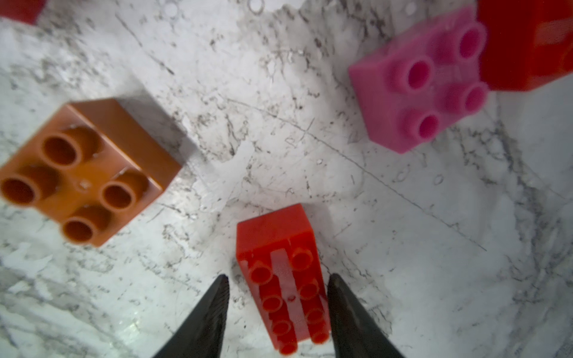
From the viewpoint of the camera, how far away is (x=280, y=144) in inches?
3.35

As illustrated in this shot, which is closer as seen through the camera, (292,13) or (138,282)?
(292,13)

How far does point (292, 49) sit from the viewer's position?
0.073 m

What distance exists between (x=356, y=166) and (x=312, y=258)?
0.045 meters

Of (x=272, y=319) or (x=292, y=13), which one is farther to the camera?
(x=272, y=319)

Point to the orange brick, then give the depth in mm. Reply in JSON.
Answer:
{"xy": [90, 167], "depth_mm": 57}

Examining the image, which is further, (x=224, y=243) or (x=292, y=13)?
(x=224, y=243)

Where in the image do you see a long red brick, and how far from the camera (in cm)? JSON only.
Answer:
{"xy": [276, 245], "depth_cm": 7.7}

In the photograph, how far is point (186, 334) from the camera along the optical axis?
62mm

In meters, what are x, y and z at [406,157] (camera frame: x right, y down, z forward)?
(0.062, -0.007, 0.098)

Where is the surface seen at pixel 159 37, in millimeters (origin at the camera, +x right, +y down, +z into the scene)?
(-39, -42, 65)

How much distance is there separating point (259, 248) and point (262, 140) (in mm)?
40

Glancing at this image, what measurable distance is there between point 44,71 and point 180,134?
0.042m

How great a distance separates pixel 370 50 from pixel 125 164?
93 mm

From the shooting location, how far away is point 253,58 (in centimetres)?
7.2

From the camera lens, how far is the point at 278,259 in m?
0.079

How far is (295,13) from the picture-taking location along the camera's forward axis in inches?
2.74

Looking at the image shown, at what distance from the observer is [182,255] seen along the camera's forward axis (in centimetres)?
9.5

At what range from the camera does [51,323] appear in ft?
0.314
